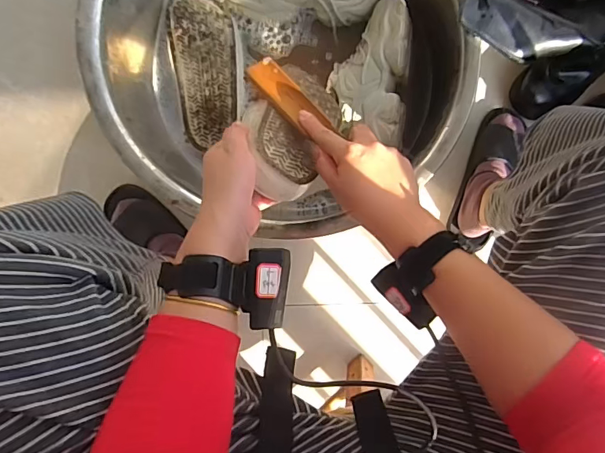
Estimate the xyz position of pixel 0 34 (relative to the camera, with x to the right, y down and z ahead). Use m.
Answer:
(-0.513, -0.335, 0.910)

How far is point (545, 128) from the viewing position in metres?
0.56

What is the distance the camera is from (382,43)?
0.71 m

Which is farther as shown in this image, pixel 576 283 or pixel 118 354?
pixel 118 354

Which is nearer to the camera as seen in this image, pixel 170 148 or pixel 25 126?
pixel 170 148

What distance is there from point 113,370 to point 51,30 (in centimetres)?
77.4

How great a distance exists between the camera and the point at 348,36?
78.7 centimetres

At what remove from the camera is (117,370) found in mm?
384

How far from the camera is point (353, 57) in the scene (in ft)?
2.46

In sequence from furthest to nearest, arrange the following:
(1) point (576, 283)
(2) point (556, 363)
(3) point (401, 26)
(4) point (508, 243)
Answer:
(3) point (401, 26) > (4) point (508, 243) > (1) point (576, 283) > (2) point (556, 363)

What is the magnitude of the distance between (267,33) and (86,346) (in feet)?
1.99

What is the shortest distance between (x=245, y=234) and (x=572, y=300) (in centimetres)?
29.1

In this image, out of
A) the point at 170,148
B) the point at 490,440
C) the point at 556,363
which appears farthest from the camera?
the point at 170,148

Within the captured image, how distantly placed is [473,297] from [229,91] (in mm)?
583

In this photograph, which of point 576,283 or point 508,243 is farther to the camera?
point 508,243

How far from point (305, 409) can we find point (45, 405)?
21.7 cm

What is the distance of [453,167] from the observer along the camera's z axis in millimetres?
801

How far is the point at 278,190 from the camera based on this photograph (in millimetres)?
465

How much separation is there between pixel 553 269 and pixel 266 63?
36.6 cm

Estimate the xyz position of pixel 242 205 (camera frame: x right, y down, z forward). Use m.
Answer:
(-0.048, -0.018, 0.416)

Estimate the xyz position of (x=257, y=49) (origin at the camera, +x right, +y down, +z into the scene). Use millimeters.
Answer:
(-68, -303, 803)

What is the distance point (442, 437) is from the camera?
380 mm

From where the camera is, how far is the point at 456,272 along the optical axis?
0.35 metres
